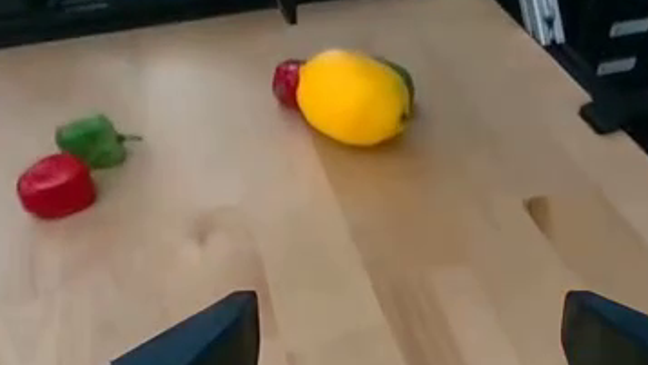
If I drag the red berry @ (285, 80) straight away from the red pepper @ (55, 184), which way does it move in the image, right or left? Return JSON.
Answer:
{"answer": "right"}
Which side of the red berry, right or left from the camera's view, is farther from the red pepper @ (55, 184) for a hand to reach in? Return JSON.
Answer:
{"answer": "right"}
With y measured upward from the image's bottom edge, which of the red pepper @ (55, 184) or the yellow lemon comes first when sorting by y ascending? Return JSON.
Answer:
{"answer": "the red pepper"}
